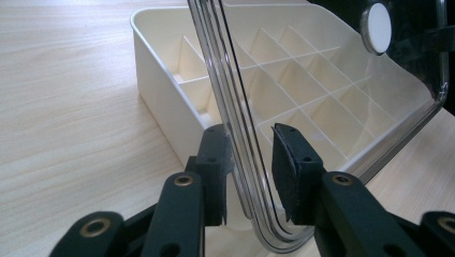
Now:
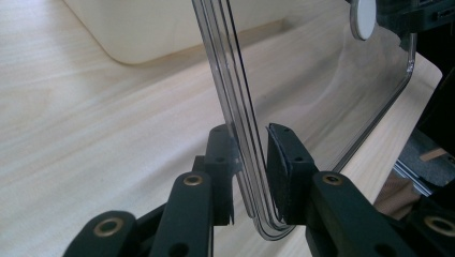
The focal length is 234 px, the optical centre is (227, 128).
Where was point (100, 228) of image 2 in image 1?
on the gripper
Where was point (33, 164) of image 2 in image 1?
out of view
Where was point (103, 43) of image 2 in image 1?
hidden
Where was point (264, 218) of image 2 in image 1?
moved
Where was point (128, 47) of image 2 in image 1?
[247, 223]
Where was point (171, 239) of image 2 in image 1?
on the gripper
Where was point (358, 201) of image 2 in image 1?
on the gripper
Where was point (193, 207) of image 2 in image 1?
on the gripper
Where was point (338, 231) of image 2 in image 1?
on the gripper
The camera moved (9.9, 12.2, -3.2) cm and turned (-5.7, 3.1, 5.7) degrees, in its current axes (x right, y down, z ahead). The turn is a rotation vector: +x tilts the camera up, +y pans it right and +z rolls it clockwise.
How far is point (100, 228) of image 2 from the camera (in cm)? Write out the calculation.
Match in image 1: it moves with the camera, so can't triangulate
Estimated depth ≈ 5.5 cm
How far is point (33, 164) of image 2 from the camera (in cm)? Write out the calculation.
Match in image 1: out of view, so can't triangulate
Estimated depth ≈ 15.9 cm
